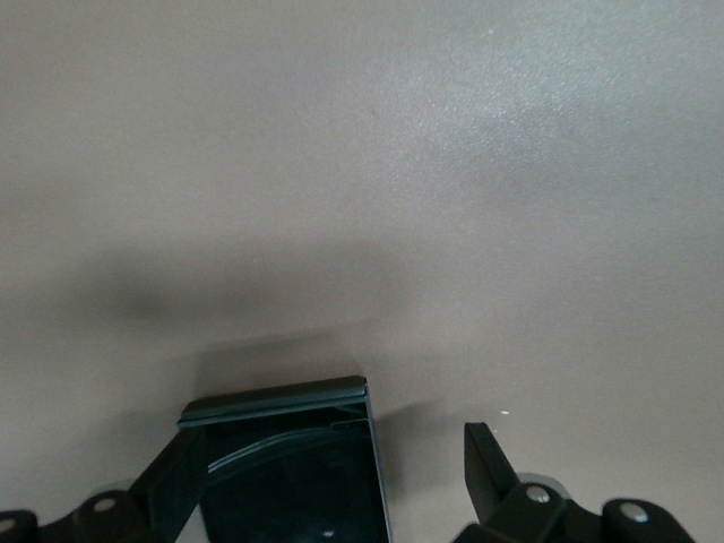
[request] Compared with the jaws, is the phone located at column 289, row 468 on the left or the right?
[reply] left
